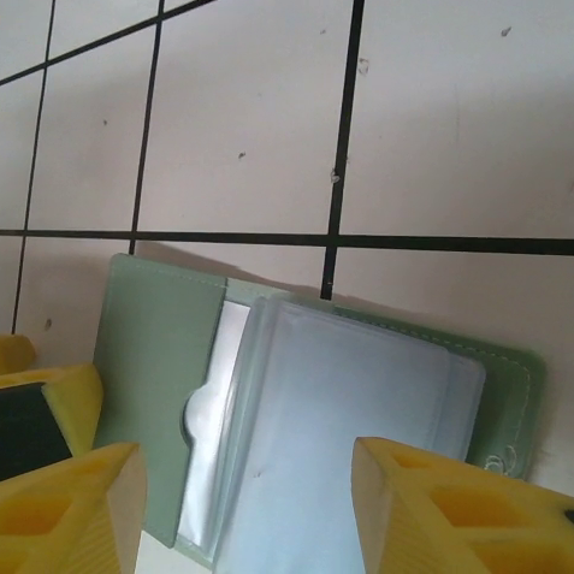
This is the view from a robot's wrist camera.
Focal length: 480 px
Relative to where the gripper currently aims, the sleeves at <249, 502> lie 0.2 cm right and 6.2 cm down.
The fingertips would draw even with the sleeves at <249, 502> after a forward move of 4.2 cm.
